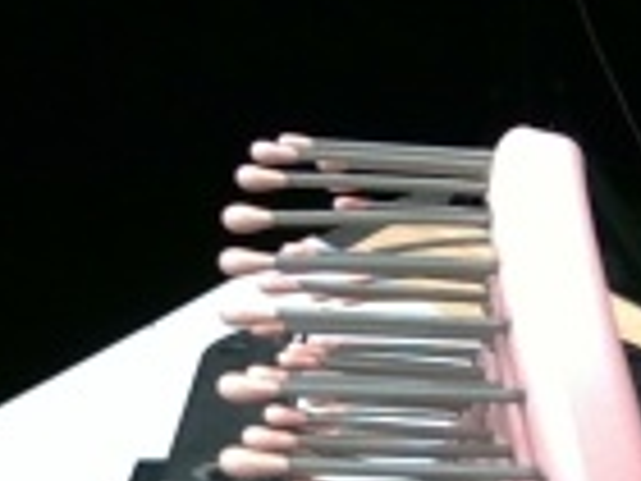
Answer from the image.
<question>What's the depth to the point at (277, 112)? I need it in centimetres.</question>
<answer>Close to 122.1 cm.</answer>
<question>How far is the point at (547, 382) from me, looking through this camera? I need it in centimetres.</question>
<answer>The point at (547, 382) sits about 7.4 cm away.</answer>
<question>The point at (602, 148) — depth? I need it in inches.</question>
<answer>Roughly 56.6 in from the viewpoint.</answer>
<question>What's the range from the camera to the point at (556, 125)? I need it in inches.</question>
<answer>56.9 in, roughly.</answer>
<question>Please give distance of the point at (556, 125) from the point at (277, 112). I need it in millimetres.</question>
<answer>Looks like 450 mm.</answer>
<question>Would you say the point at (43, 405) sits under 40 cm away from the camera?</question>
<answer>Nope</answer>
